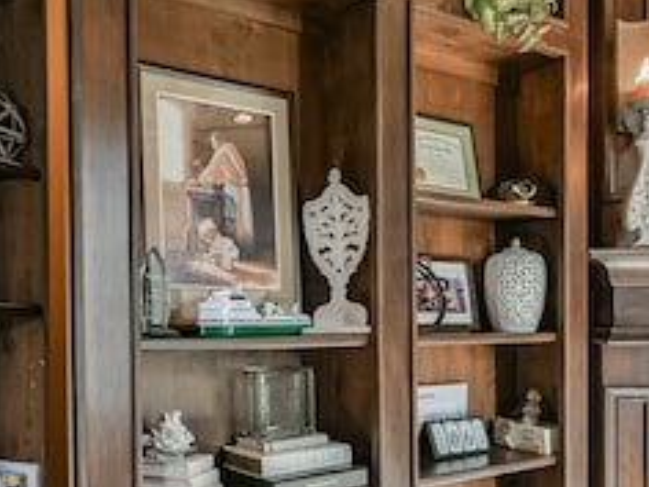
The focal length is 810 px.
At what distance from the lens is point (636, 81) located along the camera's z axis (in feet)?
8.81

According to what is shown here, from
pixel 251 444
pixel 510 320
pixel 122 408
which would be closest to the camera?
pixel 122 408

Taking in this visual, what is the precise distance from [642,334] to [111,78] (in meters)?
1.95

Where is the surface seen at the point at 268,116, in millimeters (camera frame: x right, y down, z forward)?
(-158, -334, 2222)

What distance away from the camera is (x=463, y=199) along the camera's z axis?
235cm

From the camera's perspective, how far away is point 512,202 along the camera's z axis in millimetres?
2566

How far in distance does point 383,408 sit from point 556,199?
99 centimetres

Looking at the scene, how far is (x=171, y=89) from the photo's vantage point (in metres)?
2.06

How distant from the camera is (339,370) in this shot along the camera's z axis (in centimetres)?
211

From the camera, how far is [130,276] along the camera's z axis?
1.64 meters

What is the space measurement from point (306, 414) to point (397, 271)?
17.8 inches

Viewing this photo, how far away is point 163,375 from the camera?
204 cm

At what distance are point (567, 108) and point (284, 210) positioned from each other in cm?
101

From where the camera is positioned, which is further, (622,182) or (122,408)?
(622,182)

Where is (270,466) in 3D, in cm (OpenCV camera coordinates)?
(-13, 54, 189)

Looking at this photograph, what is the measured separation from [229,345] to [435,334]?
0.78 m

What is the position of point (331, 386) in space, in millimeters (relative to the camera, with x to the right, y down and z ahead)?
(15, 387, 2130)

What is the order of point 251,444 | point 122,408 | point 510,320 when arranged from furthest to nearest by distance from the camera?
point 510,320, point 251,444, point 122,408

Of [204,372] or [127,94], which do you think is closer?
[127,94]

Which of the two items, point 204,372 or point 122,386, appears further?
point 204,372

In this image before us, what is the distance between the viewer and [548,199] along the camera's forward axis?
2647 millimetres

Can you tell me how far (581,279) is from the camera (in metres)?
2.60

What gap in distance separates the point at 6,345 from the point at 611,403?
1965mm
